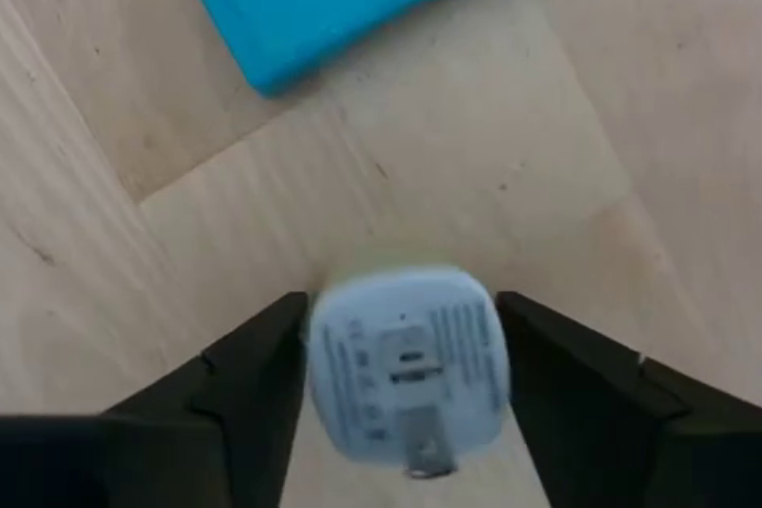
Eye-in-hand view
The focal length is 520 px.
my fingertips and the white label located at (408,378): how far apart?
0.032 metres

